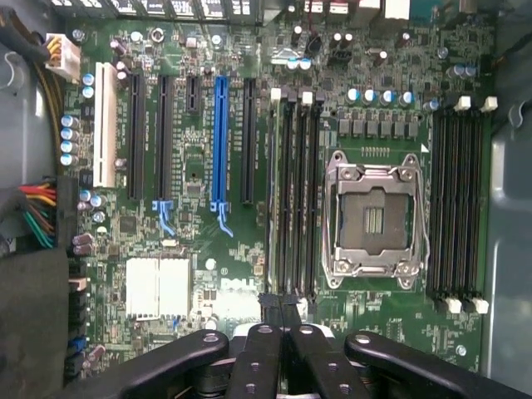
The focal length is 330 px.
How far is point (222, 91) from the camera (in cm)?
23.5
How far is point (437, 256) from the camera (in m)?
0.25
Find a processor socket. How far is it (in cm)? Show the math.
Pixel: (371, 219)
Edge pixels: (374, 277), (376, 164)
Apparent size = √((376 - 374)² + (277 - 164)²) = 113 px
Actual size ≈ 8.4 cm
Depth = focal length × actual size / apparent size = 330 × 8.4 / 113 = 24.5 cm
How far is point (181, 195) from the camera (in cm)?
24.2
